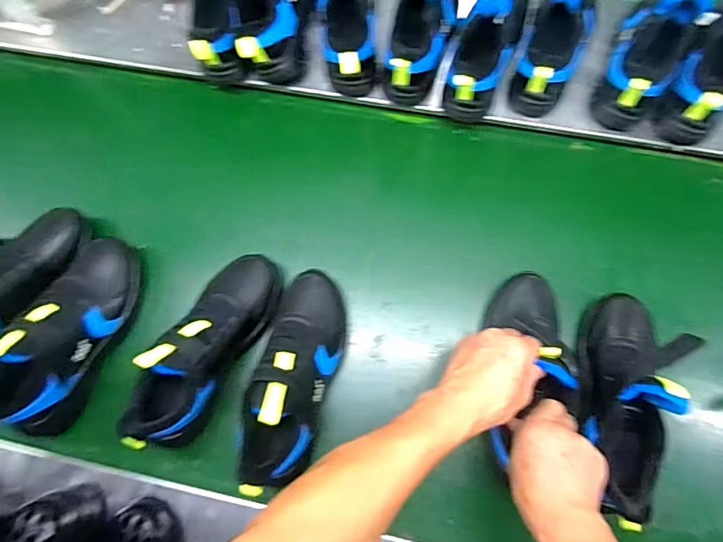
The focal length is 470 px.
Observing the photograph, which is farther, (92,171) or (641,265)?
(92,171)

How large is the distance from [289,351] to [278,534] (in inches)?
10.83

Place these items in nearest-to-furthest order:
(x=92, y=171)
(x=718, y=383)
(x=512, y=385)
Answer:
(x=512, y=385) → (x=718, y=383) → (x=92, y=171)

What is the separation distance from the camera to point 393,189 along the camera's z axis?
0.698m

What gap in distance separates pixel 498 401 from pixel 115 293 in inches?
20.39

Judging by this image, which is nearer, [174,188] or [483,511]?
[483,511]

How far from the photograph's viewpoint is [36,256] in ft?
2.065

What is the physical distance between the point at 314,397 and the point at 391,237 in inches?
9.98

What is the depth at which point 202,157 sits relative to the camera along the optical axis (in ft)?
2.407

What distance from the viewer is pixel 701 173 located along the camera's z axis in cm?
68.3

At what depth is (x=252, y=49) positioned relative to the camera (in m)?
0.626

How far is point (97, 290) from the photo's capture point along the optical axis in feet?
2.064

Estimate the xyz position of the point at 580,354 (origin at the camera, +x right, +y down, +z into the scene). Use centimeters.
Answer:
(28.5, 10.9, 59.6)

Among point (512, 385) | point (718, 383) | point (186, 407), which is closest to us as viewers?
point (512, 385)

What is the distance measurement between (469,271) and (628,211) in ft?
0.831

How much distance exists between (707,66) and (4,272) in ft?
3.147

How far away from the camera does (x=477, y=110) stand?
66.9 cm

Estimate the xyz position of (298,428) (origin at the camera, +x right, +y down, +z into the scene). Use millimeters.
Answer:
(-74, 186, 550)

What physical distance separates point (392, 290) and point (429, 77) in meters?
0.315

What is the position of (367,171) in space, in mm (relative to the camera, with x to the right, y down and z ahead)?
(10, -152, 710)

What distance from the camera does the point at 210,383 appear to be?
56.9 cm

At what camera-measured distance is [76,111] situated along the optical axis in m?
0.784

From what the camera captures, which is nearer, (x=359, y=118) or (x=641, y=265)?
(x=641, y=265)
